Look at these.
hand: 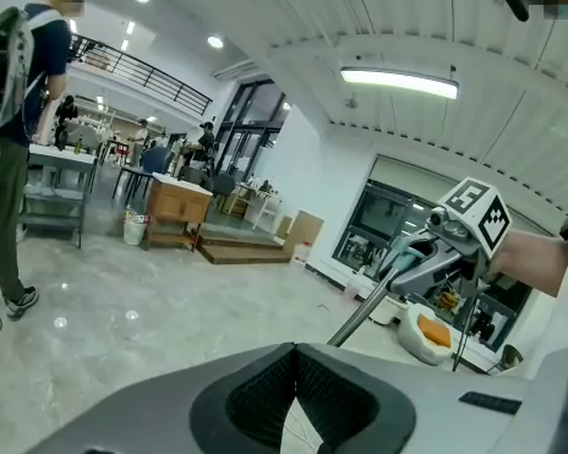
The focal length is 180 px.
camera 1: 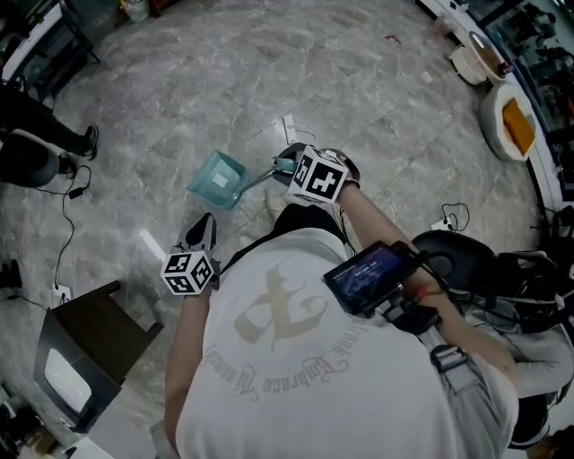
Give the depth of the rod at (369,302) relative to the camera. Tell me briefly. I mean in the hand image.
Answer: About 22 centimetres from the camera.
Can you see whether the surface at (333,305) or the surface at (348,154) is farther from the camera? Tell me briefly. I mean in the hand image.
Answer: The surface at (348,154).
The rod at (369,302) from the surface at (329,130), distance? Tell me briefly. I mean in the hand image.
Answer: approx 416 centimetres
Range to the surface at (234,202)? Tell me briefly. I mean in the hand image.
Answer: The surface at (234,202) sits about 410 centimetres away.
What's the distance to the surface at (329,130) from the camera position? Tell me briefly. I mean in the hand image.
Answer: 369 centimetres.
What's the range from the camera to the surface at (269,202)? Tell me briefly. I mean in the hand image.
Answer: It's about 369 centimetres away.
